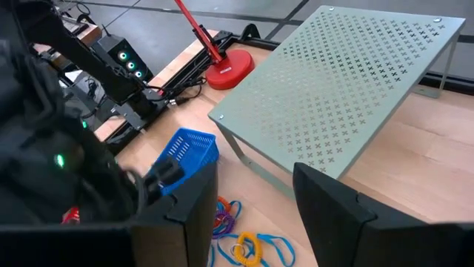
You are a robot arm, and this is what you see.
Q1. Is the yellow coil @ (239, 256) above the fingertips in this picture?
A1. No.

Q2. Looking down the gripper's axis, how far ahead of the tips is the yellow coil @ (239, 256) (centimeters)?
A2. 20.0cm forward.

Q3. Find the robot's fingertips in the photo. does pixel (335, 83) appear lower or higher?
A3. In the photo, pixel (335, 83) appears higher than the robot's fingertips.

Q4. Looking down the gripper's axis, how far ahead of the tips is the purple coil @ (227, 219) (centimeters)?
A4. 25.6cm forward.

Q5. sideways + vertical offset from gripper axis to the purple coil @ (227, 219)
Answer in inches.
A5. In the gripper frame, pointing the fingers straight at the purple coil @ (227, 219) calls for a shift of 1.0in to the left and 9.6in down.

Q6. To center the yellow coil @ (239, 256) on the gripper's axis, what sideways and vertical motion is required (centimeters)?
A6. Move the gripper 0.5cm to the left and 27.2cm down.

